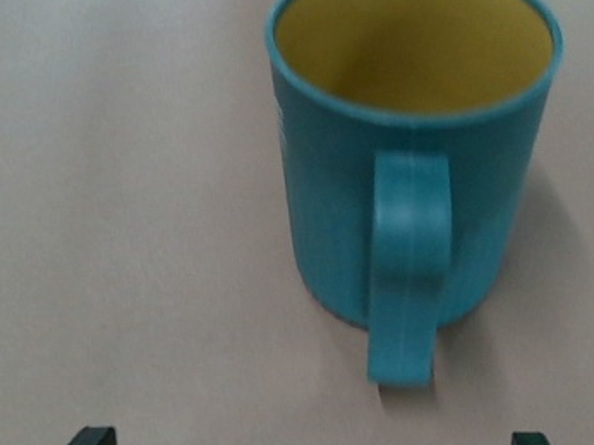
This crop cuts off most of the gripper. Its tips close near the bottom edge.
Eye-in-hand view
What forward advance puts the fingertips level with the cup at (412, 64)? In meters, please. 0.075 m
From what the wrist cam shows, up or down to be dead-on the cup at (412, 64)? up
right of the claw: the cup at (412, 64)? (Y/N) Y
